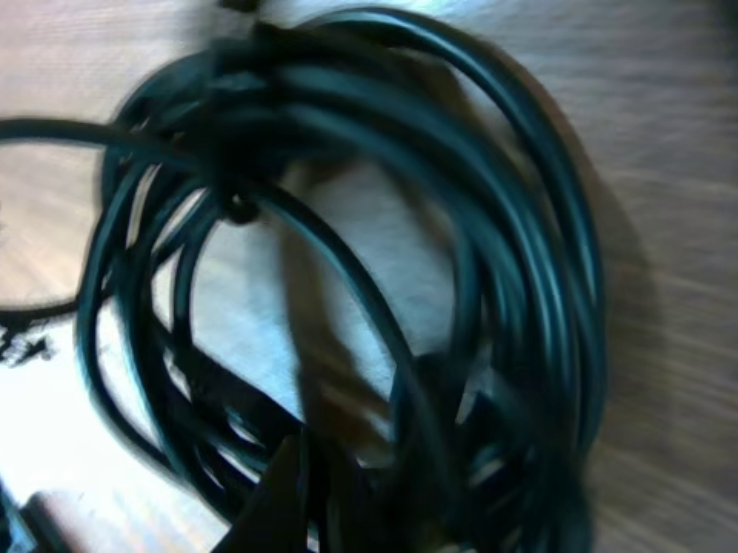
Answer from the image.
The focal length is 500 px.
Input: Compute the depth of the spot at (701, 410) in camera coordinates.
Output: around 87 mm
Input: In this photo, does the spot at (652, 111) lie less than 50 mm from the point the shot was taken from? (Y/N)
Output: N
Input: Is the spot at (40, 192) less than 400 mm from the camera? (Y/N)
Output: Y
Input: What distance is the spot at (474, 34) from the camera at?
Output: around 95 mm
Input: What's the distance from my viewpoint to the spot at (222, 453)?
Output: around 136 mm
